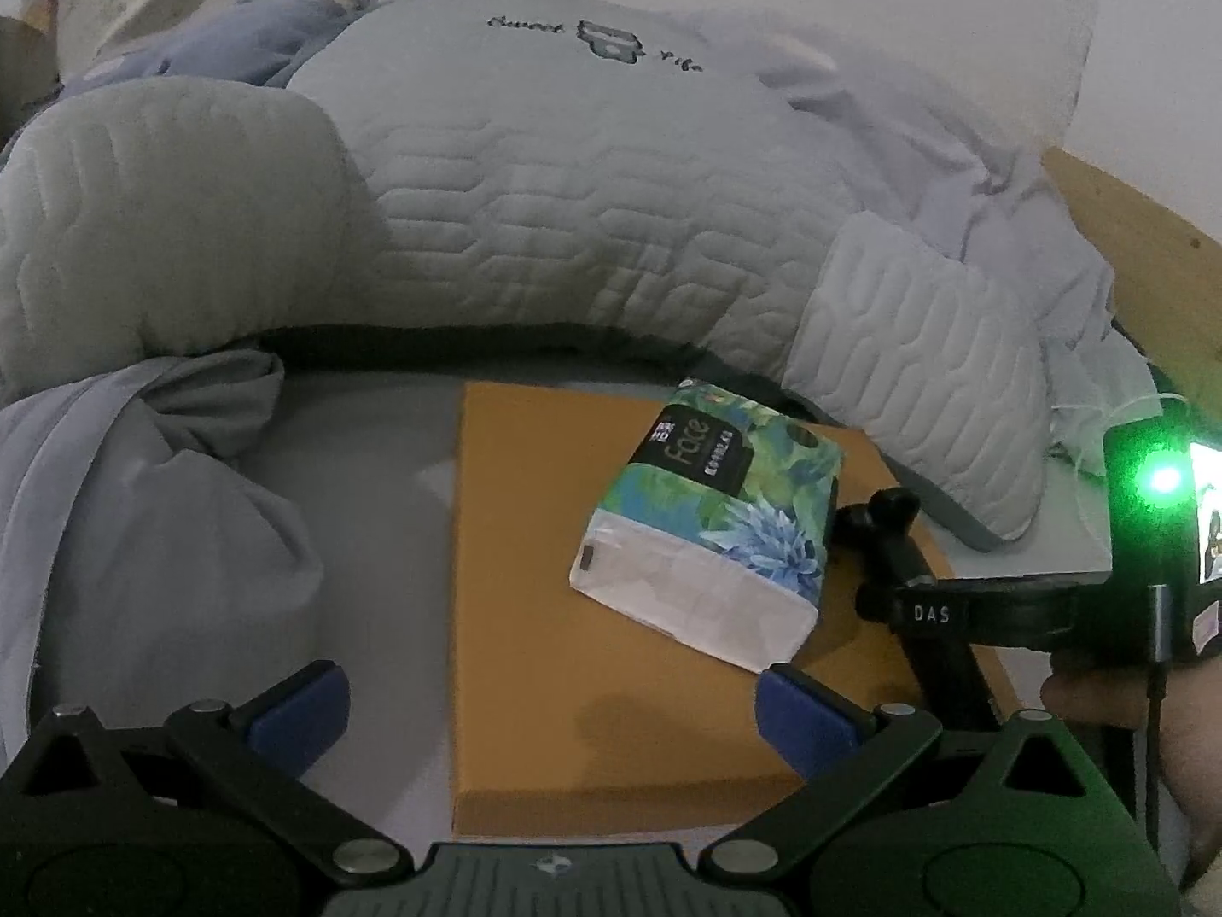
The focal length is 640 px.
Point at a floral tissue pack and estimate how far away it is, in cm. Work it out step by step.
Position in the image: (702, 541)
Opposite edges: (620, 473), (823, 572)
Span in pixels = √((823 − 620)² + (572 − 473)²) = 226 px
True span ≈ 8.8 cm
Depth = focal length × true span ÷ span in pixels = 640 × 8.8 ÷ 226 = 24.9 cm
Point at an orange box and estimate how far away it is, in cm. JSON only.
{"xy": [589, 723], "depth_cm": 22.4}
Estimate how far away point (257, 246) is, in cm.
27.0
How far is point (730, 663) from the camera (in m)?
0.251
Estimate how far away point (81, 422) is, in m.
0.171
